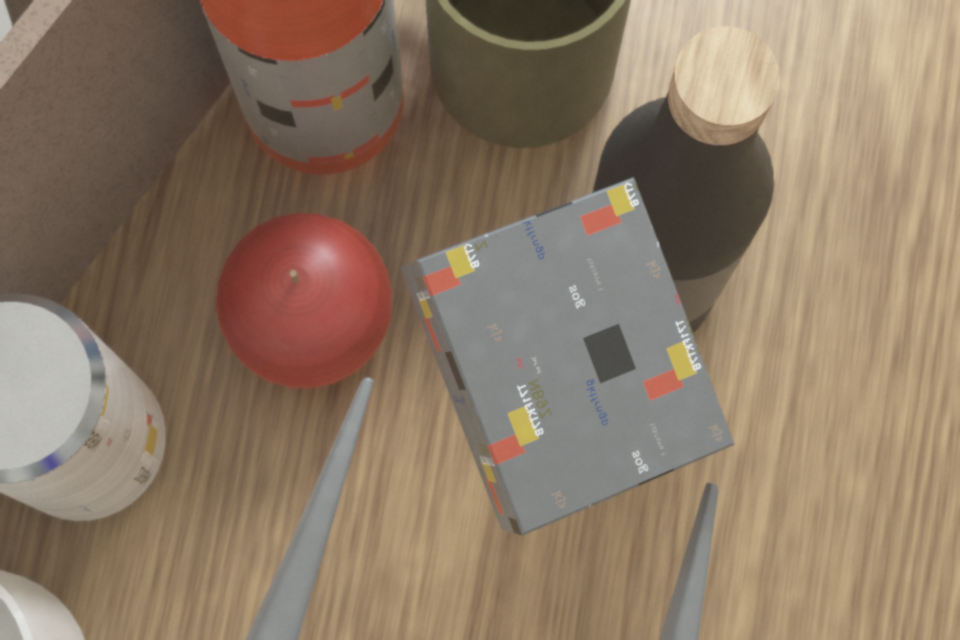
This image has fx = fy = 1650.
The real-world distance between the can @ (71, 416) and the box @ (568, 357) is approximately 18.9 cm.
The range from the camera to the box @ (568, 357) is 46.2 cm.
The z-distance from the camera to the bottle @ (702, 161) is 49.8 cm.
